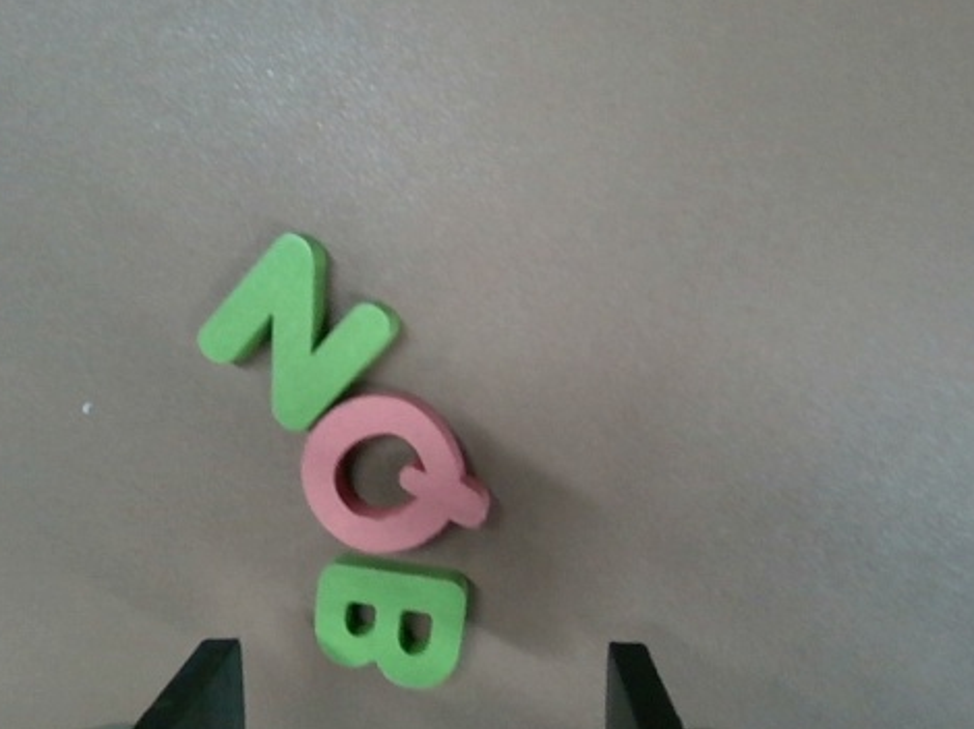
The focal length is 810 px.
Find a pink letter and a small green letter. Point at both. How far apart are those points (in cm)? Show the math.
Pink letter: at (446, 493), depth: about 16.3 cm
Small green letter: at (367, 597), depth: about 16.8 cm
Gap in the image plane: about 2.8 cm
Depth gap = 16.8 - 16.3 = 0.5 cm
Straight-line distance = sqrt(gap in the image plane^2 + depth gap^2) = sqrt(2.8^2 + 0.5^2) = 2.8 cm
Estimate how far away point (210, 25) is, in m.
0.16
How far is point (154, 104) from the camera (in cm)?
16.4
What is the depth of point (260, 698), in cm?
18.2
